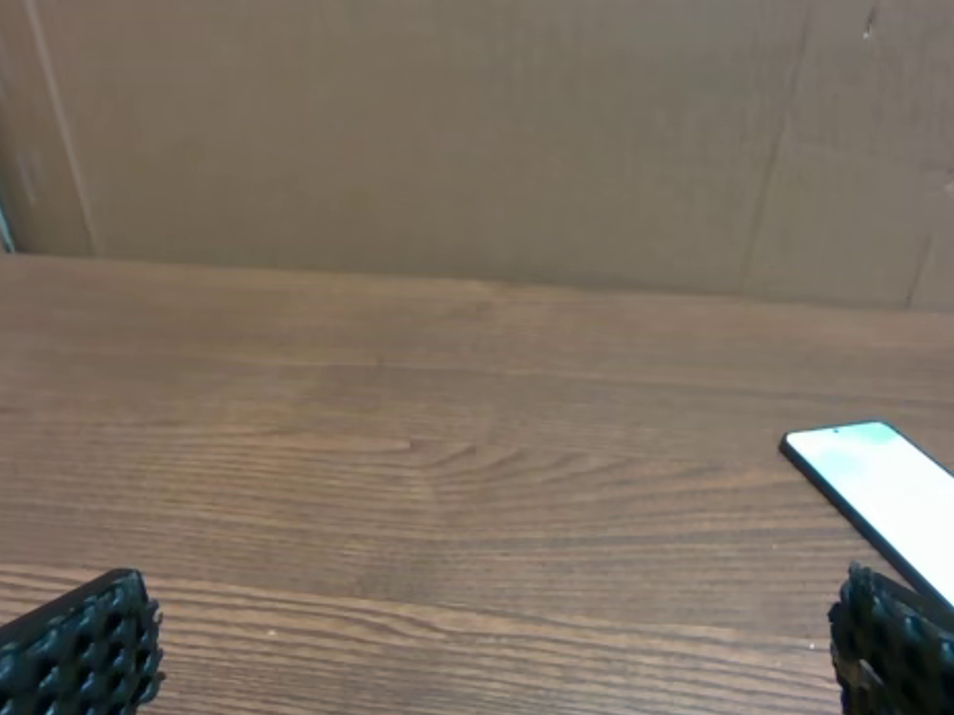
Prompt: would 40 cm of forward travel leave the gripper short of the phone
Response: nope

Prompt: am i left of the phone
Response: yep

